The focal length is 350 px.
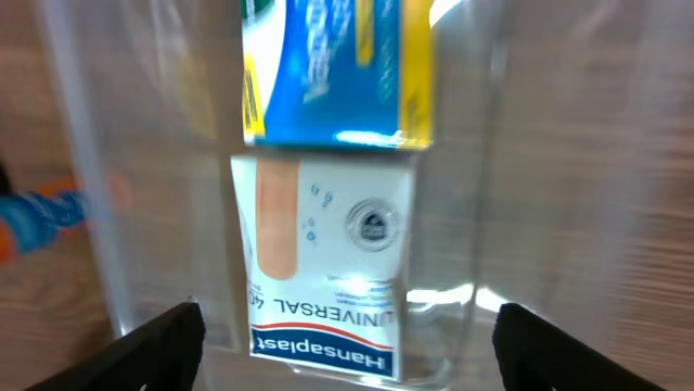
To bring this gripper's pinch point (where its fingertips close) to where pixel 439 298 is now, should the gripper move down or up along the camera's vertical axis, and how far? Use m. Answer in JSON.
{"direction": "down", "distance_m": 0.024}

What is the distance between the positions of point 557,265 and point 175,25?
0.767 feet

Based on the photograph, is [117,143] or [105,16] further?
[117,143]

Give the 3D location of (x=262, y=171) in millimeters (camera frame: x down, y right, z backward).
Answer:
(-10, -34, -148)

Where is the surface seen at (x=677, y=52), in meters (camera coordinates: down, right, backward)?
(-0.058, 0.137, -0.143)

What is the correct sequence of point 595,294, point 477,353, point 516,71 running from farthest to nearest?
point 477,353, point 595,294, point 516,71

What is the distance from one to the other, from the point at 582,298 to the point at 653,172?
71mm

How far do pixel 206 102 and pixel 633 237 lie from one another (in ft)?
0.747

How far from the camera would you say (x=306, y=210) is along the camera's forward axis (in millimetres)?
147

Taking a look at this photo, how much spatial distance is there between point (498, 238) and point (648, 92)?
9.0 centimetres

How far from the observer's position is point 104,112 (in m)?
0.206

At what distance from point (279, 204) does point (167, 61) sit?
0.109 m

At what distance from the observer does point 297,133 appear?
144mm

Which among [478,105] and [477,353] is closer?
[478,105]

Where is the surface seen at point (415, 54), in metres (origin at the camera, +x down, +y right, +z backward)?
(-0.051, 0.027, -0.130)

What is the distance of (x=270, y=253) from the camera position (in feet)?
0.513

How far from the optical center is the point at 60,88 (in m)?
0.207

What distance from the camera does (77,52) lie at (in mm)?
197

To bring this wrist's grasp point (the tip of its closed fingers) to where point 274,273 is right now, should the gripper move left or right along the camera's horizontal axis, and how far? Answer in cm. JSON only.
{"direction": "left", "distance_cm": 3.1}

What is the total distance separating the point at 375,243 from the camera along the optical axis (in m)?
0.146

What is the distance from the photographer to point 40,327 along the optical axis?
0.278m

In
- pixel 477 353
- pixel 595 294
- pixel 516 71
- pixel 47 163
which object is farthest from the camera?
pixel 47 163

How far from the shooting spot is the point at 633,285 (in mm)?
176

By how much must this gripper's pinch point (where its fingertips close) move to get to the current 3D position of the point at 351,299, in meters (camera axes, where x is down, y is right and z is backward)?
(0.012, 0.004, -0.061)

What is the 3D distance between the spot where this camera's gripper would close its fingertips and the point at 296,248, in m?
0.062

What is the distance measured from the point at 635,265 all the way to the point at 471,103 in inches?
4.55
